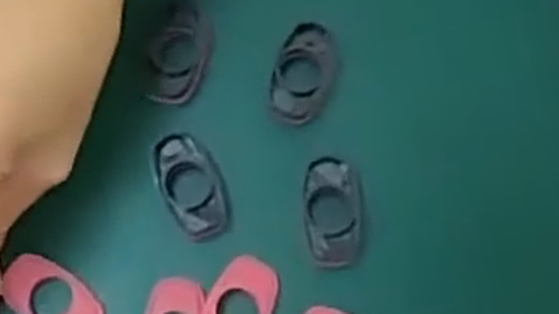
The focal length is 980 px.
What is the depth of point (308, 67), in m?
0.32
